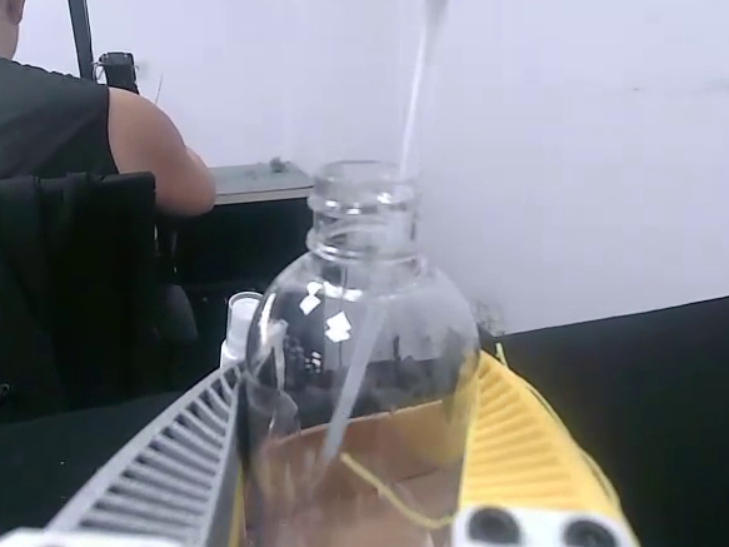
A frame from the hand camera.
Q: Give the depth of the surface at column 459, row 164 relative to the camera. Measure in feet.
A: 4.5
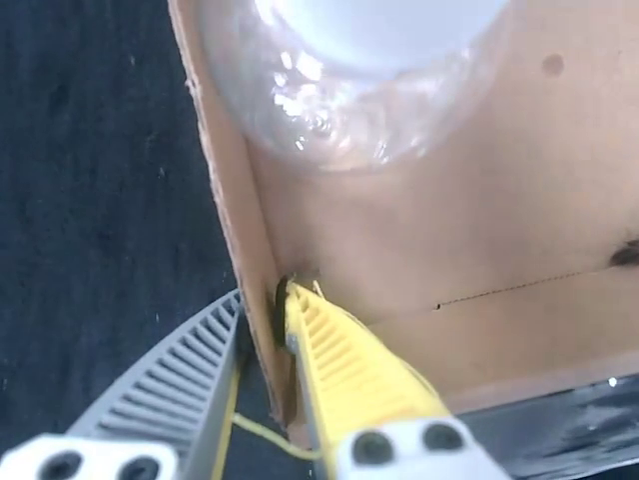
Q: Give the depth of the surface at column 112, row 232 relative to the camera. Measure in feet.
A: 0.5
